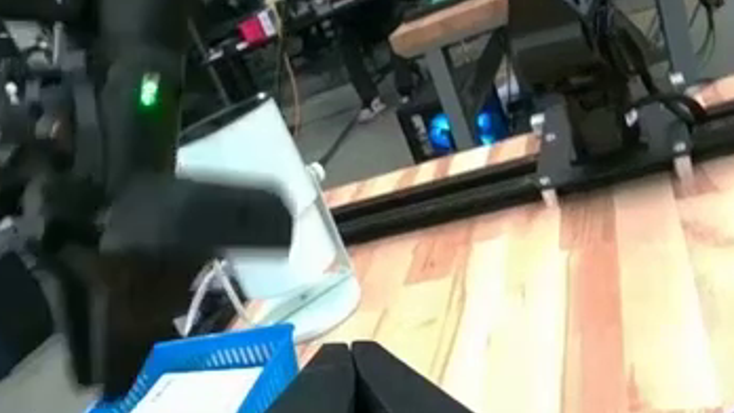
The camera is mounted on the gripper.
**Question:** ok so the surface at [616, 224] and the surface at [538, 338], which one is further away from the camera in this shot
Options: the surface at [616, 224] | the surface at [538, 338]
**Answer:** the surface at [616, 224]

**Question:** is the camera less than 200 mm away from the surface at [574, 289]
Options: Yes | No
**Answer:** No

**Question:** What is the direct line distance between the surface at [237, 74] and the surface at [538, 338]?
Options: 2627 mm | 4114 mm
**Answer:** 4114 mm

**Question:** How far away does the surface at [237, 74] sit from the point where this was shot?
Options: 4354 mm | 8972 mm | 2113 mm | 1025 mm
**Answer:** 4354 mm

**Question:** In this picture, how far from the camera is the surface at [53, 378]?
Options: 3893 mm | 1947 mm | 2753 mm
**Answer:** 2753 mm

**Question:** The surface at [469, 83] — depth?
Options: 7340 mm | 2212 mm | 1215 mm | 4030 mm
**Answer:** 2212 mm

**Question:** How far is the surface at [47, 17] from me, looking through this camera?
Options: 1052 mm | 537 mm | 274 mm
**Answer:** 274 mm

